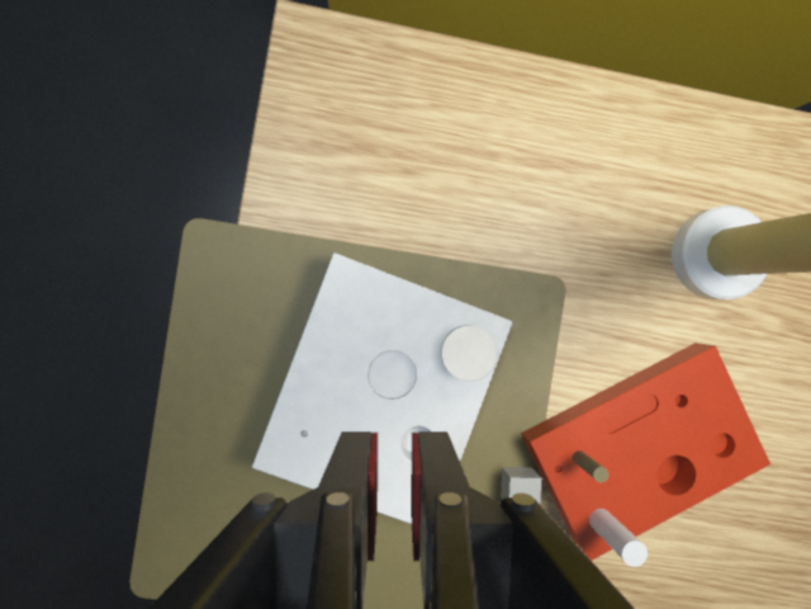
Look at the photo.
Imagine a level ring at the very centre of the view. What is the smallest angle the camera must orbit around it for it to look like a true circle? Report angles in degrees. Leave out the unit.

4

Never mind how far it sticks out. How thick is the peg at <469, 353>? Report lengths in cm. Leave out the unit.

4.6

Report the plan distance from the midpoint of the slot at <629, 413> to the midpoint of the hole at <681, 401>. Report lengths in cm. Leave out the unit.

5.1

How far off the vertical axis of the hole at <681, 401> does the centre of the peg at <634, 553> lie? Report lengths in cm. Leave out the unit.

13.4

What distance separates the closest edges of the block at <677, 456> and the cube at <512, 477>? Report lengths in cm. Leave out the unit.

0.6

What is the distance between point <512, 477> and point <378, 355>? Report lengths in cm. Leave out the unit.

16.9

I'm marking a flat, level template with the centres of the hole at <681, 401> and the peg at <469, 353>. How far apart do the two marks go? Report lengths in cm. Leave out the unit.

21.3

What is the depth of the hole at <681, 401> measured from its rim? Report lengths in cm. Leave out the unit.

1.1

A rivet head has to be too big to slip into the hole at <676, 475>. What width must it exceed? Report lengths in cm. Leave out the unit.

3.8

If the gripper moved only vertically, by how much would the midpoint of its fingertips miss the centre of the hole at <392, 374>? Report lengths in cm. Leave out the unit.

1.7

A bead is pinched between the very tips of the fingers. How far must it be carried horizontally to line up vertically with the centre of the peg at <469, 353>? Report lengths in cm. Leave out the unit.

7.2

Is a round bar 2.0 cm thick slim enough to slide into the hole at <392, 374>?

Yes

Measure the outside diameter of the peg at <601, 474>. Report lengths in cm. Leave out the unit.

1.3

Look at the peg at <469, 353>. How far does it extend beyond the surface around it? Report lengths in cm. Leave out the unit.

1.2

